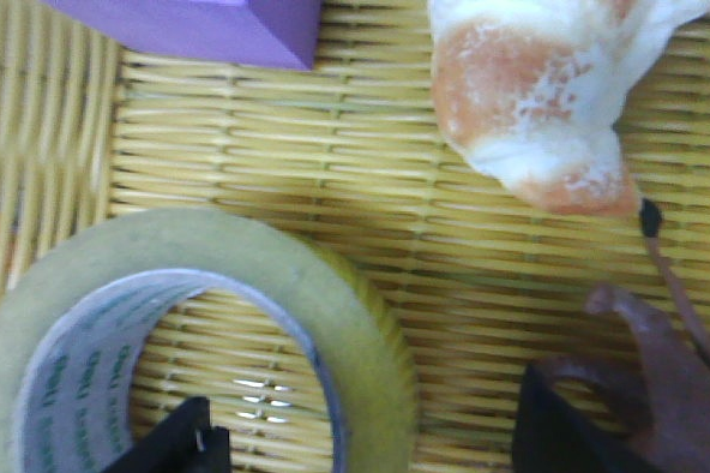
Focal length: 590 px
By how much should the gripper move forward to bring its tips level with the brown toy animal located at (680,408)?
Answer:
~2.8 centimetres
Is the tape found on the right side of the jaws from the camera's view?
Answer:
no
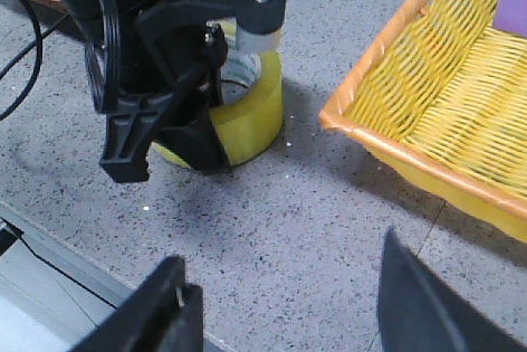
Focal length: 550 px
By how much should the gripper move forward to bring its tips level with the yellow basket located at (514,126)?
Answer:
~28.0 centimetres
Is the yellow basket located at (514,126) found on the right side of the jaws from the camera's view?
Answer:
yes
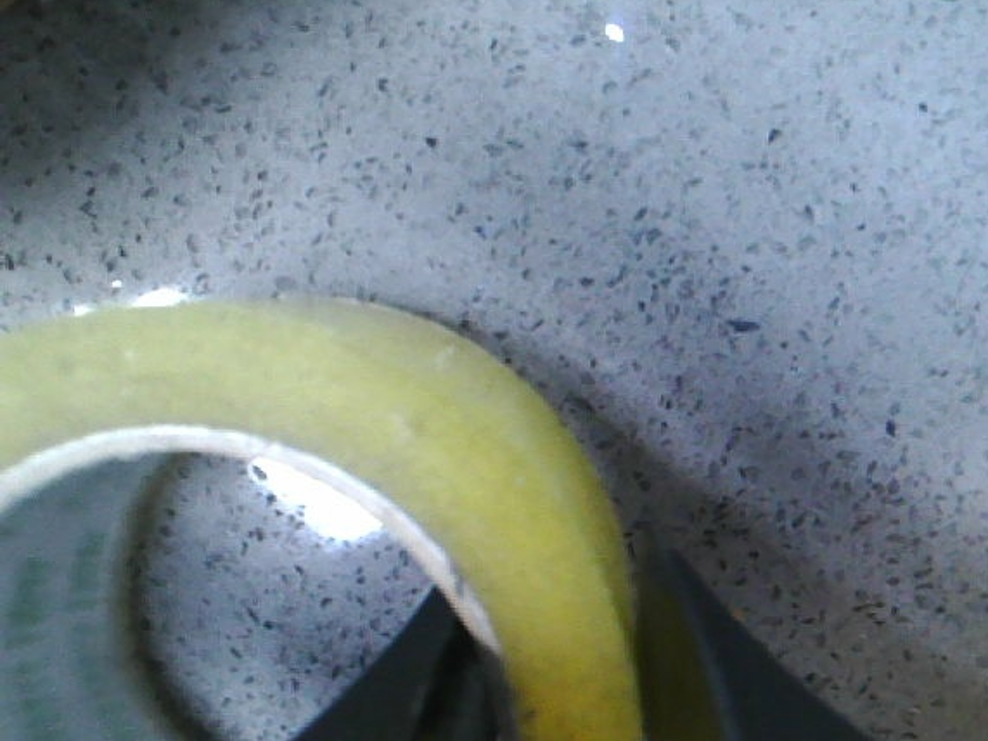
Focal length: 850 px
Is the tape located at (371,399) found on the right side of the jaws from the camera's view?
Answer:
no
